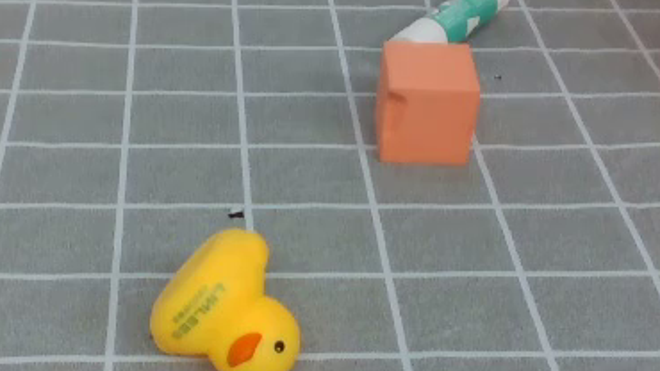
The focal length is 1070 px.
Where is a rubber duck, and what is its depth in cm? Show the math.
Pixel: (214, 313)
Edge pixels: (174, 276), (299, 334)
Size in pixels = sqrt((299 - 174)^2 + (334 - 276)^2) = 138 px
Actual size: about 4.3 cm
Distance from the camera = focal length * actual size / size in pixels = 1070 * 4.3 / 138 = 33.3 cm
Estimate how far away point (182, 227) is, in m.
0.41
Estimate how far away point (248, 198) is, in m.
0.42
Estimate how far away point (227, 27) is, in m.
0.52
